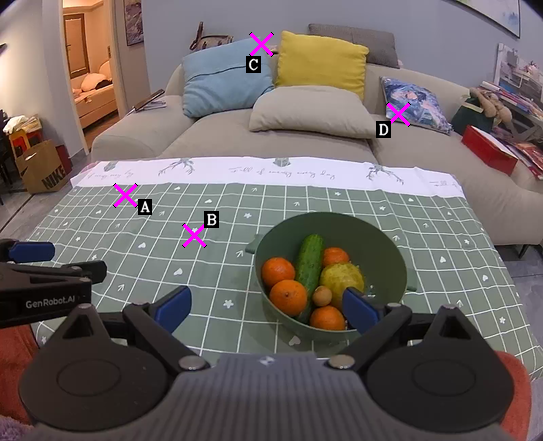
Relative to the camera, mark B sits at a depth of 46 cm.
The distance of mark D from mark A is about 110 cm.
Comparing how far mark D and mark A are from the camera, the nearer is mark A.
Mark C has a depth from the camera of 107 cm.
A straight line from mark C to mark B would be 115 cm long.
